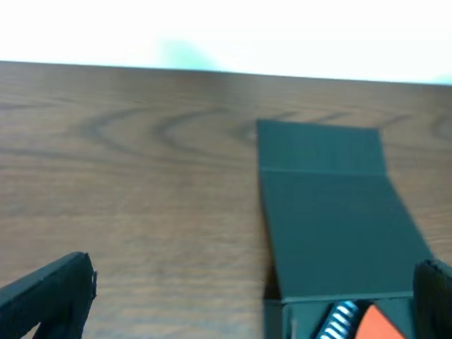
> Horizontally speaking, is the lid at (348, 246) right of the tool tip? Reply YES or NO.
YES.
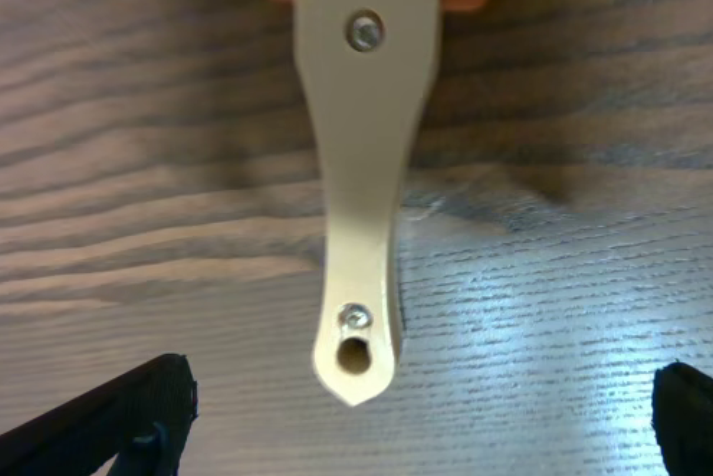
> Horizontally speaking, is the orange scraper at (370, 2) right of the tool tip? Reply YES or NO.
NO.
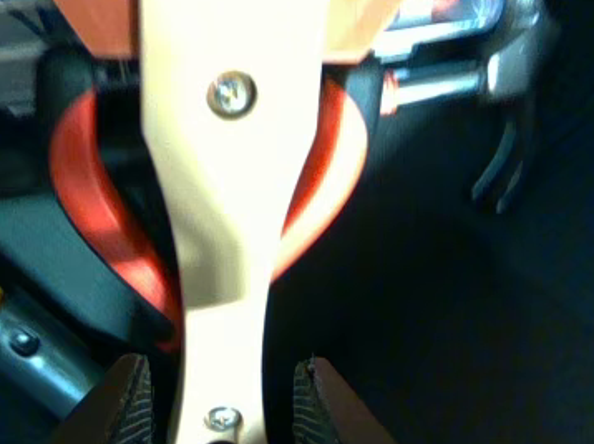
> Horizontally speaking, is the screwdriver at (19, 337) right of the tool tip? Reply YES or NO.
NO.
